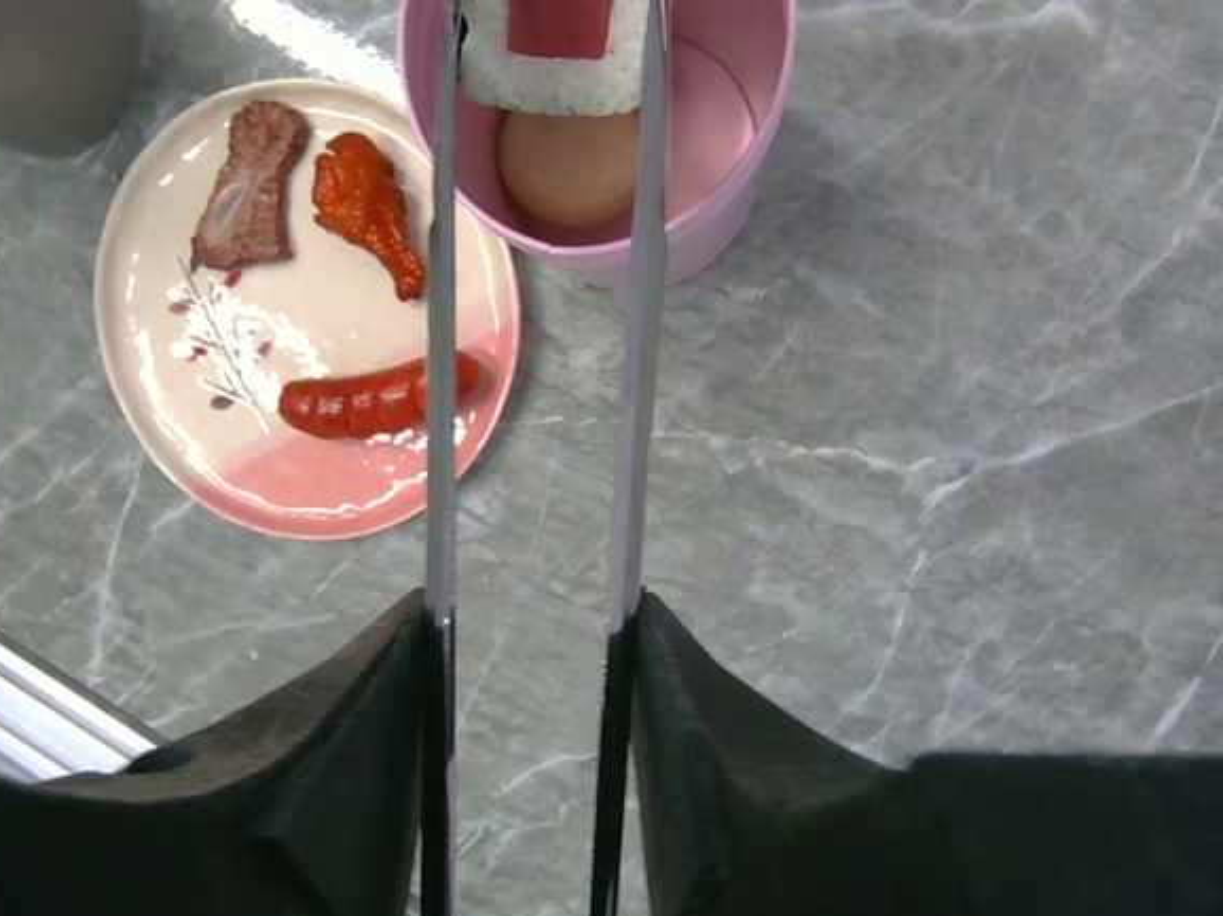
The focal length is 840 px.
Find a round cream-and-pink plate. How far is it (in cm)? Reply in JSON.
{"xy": [187, 402], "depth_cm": 40.7}
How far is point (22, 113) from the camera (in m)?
0.348
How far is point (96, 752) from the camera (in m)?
0.464
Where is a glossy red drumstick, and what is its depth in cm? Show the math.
Position in the image: (369, 202)
Endpoints: (320, 157), (417, 254)
Apparent size = √((417 − 320)² + (254 − 157)²) = 137 px
Actual size ≈ 5.6 cm
Distance = focal length × actual size / apparent size = 840 × 5.6 / 137 = 34.3 cm
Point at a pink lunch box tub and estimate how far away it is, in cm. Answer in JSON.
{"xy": [726, 127], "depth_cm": 34.5}
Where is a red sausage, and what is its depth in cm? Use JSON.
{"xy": [367, 402], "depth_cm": 36.5}
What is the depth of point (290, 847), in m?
0.069
